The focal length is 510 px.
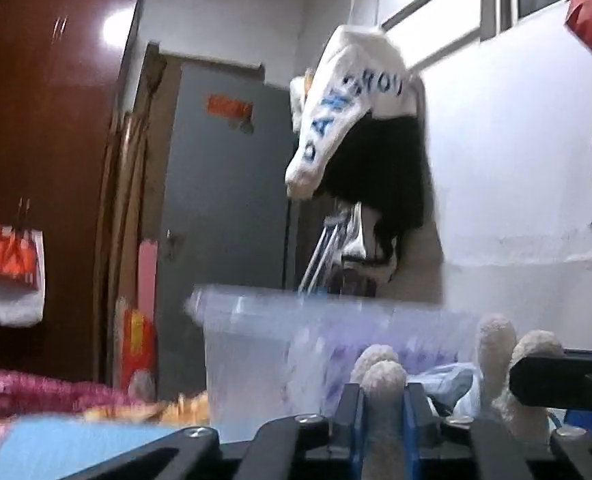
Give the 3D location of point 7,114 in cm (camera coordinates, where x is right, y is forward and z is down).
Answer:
(-147.5, 223.4, -64.7)

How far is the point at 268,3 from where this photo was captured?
10.600 ft

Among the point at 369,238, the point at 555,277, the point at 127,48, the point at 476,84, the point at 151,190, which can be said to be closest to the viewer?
the point at 555,277

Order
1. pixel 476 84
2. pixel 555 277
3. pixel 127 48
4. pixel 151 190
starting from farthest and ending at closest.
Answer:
pixel 151 190 > pixel 127 48 > pixel 476 84 > pixel 555 277

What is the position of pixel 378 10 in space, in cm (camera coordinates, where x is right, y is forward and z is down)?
(34.0, 215.3, -105.6)

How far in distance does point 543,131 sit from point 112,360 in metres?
2.269

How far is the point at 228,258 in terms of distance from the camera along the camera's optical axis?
2.895m

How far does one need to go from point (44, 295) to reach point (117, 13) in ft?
4.810

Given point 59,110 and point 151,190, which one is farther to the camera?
point 151,190

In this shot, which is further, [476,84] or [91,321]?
[91,321]

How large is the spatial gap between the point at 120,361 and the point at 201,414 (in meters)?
1.406

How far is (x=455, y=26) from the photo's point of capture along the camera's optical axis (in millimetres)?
1564

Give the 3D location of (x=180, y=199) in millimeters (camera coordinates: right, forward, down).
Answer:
(-646, 2799, -229)

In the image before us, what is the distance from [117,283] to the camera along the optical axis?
104.31 inches

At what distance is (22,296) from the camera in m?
2.182

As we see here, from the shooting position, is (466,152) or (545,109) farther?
(466,152)

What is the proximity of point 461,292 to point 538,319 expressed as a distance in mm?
320

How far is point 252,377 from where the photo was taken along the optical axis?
343 millimetres

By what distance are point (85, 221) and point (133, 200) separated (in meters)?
0.462

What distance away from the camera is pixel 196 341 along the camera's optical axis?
2.792 m

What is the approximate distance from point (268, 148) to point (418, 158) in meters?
1.476

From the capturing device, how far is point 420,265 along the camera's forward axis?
1.617 m

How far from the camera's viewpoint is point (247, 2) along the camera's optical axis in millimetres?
3187
